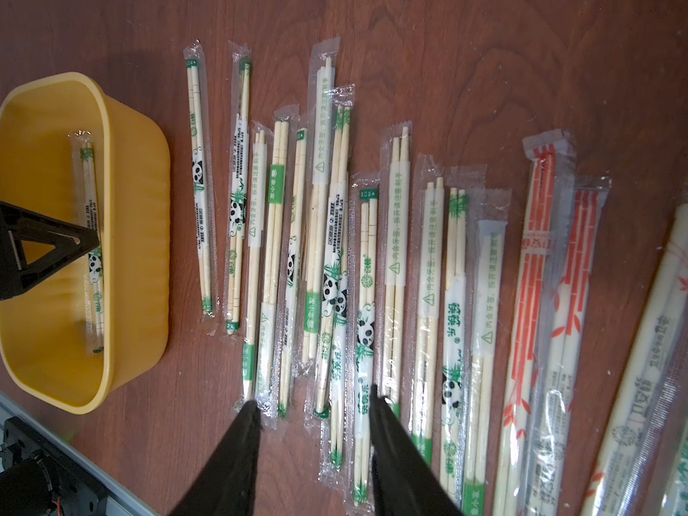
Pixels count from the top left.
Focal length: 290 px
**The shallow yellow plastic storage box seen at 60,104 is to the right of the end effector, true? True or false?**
False.

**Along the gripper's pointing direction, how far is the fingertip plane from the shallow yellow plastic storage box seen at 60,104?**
~21.4 centimetres.

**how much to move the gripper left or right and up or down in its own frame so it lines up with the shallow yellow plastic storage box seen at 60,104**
Left: 22.7 centimetres / up: 8.5 centimetres.

